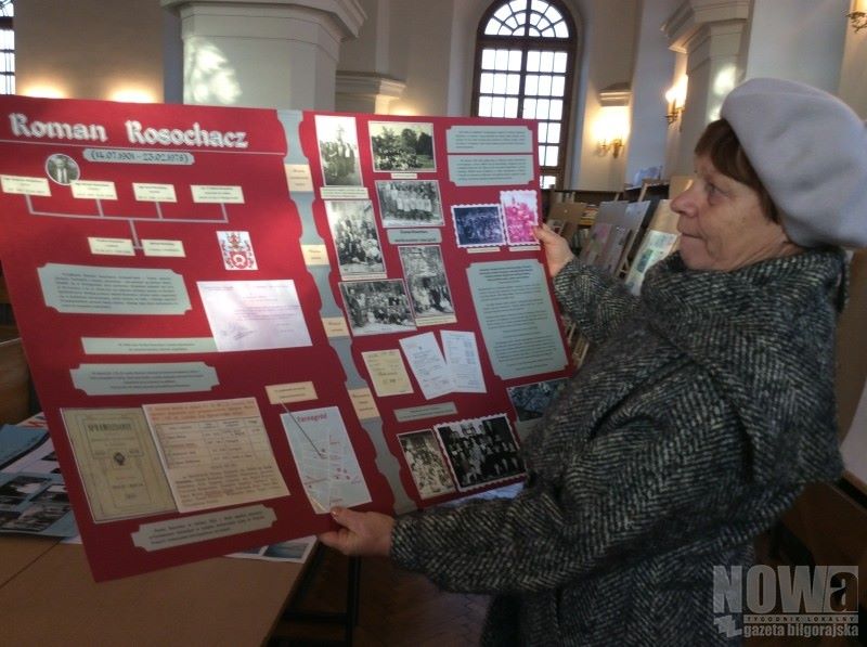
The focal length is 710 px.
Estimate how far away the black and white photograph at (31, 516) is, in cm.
133.5
